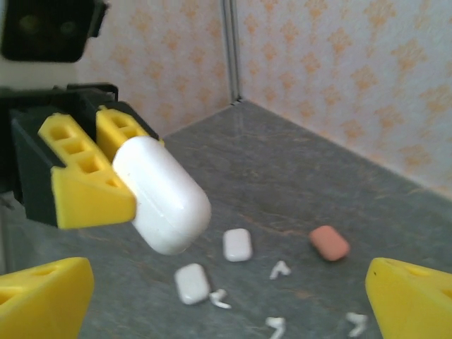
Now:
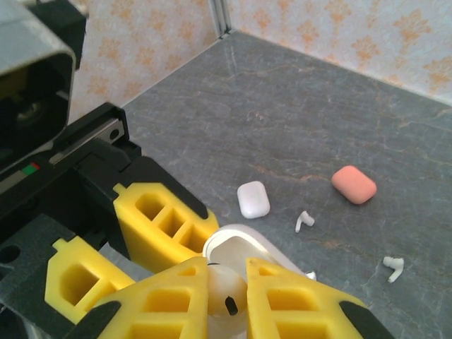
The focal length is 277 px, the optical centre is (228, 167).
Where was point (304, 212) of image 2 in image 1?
[281, 262]
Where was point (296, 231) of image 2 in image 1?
[271, 278]
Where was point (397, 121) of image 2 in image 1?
[374, 193]
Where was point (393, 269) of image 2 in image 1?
[354, 324]
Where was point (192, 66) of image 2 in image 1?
[203, 123]
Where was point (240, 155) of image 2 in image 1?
[232, 204]
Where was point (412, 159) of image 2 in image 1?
[383, 227]
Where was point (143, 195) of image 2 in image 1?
moved
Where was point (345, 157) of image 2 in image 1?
[324, 219]
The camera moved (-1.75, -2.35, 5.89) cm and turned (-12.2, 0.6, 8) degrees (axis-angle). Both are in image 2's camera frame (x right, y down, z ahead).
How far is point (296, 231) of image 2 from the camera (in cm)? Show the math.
Same point in image 1: (271, 278)
Lens distortion: small
Corrected for the turn = (271, 278) rotated by (12.2, -0.6, -8) degrees = (276, 208)
Parallax in y = 208 - 231 = -23 px
Pixels from centre = 208 - 167 = 41 px
Depth = (focal length * move down - pixels from centre * move ahead) / parallax = (277 * (-2.35) - 41 * 5.89) / (-23) = (-650.95 - 241.49) / (-23) = -892.44 / (-23) = 38.8 cm
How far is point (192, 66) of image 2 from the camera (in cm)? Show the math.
Same point in image 1: (203, 123)
Lens distortion: small
Corrected for the turn = (203, 123) rotated by (12.2, -0.6, -8) degrees = (188, 64)
Parallax in x = 188 - 192 = -4 px, too small to triangulate
Estimated depth: about 70.6 cm
